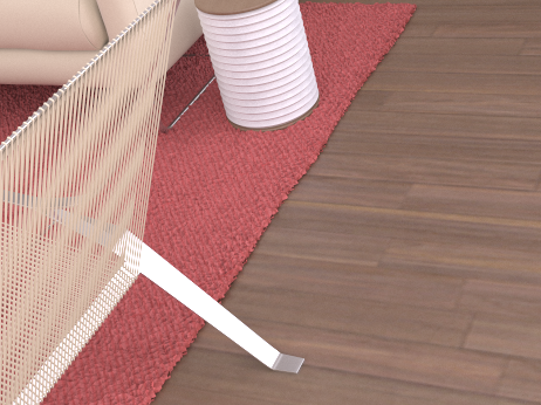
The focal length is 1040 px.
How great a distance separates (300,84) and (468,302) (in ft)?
2.67

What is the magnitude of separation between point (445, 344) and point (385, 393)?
147mm

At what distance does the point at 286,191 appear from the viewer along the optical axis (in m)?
2.27

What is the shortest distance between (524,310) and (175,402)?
0.63 m

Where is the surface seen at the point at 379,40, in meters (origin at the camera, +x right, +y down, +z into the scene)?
(0.29, -0.43, 2.75)

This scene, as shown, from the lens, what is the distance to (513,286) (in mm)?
1883

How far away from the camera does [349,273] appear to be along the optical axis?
2017 mm

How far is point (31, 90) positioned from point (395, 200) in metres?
1.29

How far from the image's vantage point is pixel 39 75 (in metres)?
2.58

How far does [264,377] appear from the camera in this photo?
6.02 feet

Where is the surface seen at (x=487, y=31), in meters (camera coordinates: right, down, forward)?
(0.57, -0.45, 2.70)

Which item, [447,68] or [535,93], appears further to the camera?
[447,68]

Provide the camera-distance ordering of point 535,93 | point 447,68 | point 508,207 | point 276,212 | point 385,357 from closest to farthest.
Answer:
point 385,357, point 508,207, point 276,212, point 535,93, point 447,68

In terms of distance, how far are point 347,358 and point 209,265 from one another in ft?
1.34

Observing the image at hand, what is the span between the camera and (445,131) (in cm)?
235

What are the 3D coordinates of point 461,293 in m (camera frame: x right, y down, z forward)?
(0.35, 0.17, 1.90)

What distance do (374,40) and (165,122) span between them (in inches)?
23.8

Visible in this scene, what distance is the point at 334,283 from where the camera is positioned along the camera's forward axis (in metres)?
2.00

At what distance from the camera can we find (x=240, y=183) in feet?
7.65

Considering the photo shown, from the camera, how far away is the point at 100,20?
2.42 meters

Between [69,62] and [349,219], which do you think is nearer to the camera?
[349,219]

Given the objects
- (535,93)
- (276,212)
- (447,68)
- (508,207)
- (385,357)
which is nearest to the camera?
(385,357)
